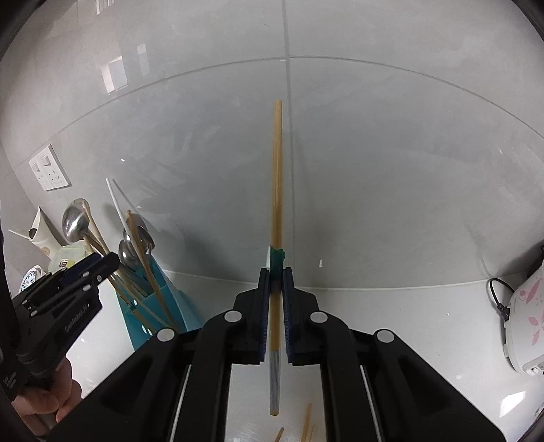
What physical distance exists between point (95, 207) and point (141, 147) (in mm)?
205

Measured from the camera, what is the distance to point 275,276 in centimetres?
12.0

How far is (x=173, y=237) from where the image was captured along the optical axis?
1.012 feet

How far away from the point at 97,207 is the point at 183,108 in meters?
0.273

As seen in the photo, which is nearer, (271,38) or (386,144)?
(271,38)

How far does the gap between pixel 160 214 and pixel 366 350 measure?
28.9 cm

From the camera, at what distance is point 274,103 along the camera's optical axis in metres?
0.150

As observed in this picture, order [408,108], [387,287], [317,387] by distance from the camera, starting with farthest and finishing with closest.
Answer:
1. [387,287]
2. [317,387]
3. [408,108]

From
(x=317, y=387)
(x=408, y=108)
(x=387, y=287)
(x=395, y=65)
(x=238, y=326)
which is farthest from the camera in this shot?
(x=387, y=287)

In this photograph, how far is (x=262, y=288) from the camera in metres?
0.099

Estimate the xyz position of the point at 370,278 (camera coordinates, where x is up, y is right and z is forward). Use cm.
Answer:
(-9.4, 16.0, 31.8)

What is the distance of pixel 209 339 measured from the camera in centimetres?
6.0

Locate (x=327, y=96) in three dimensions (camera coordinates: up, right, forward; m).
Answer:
(0.094, 0.041, 0.139)

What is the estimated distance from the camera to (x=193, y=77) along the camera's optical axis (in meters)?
0.138

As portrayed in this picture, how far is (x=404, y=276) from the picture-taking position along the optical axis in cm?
30.3

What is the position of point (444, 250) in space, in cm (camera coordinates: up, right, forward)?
(-4.3, 25.5, 24.2)

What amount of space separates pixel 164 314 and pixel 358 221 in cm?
27.1

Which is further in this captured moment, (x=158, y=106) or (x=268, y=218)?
(x=268, y=218)

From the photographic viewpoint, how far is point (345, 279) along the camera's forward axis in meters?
0.328

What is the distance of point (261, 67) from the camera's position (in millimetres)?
129

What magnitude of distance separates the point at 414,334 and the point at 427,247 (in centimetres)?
16.3

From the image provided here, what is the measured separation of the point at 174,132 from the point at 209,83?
0.202 feet

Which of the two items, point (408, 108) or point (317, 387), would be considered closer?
point (408, 108)
